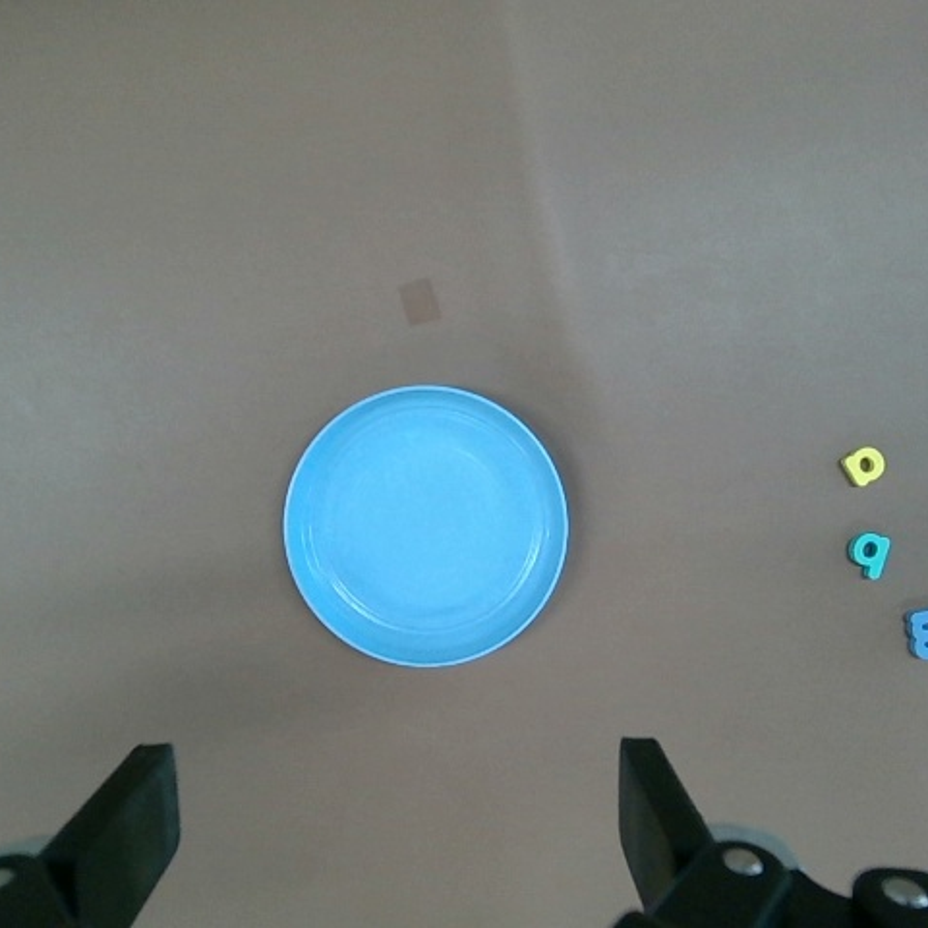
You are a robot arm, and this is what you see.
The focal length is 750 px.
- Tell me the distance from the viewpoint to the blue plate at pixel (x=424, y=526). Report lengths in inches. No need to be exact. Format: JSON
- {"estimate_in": 21}
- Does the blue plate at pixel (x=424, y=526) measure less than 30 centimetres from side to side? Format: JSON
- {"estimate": true}
